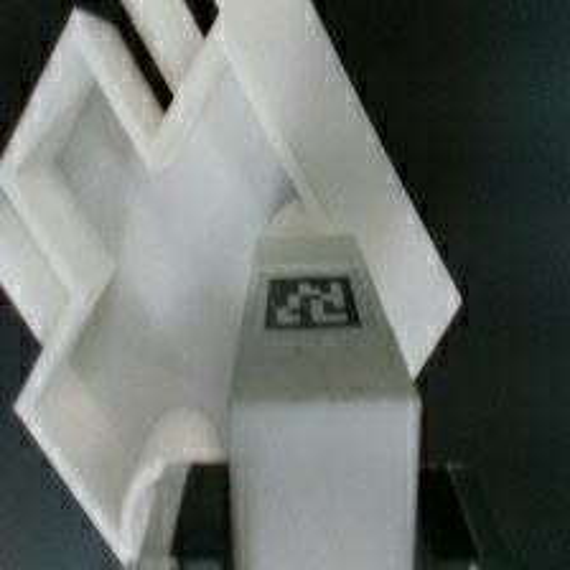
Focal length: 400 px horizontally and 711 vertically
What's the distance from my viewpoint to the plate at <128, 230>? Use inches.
Maybe 6.6 inches.
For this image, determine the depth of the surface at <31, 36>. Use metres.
That's 0.154 metres.
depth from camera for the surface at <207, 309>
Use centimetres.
Maybe 17.3 centimetres.
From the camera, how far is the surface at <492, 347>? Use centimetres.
I'd estimate 17.1 centimetres.
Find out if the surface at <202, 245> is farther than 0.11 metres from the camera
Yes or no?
yes
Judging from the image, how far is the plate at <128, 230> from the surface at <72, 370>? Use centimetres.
Straight line: 4.4 centimetres.
